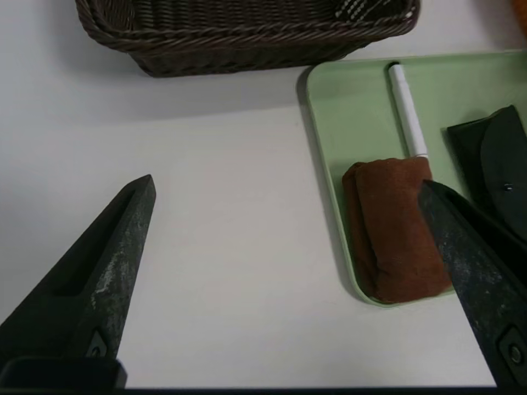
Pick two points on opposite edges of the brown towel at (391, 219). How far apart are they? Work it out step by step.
Real size ≈ 12.5 cm
Endpoints: (381, 160), (407, 301)
Size in pixels = √((407 − 381)² + (301 − 160)²) = 143 px
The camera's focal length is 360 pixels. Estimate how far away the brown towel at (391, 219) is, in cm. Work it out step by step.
Distance from the camera = focal length × real size / size in pixels = 360 × 12.5 / 143 = 31.5 cm
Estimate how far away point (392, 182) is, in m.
0.313
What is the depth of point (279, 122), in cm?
37.9
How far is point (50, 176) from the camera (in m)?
0.328
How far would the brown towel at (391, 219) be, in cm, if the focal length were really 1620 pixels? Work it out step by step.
Distance from the camera = focal length × real size / size in pixels = 1620 × 12.5 / 143 = 141.6 cm
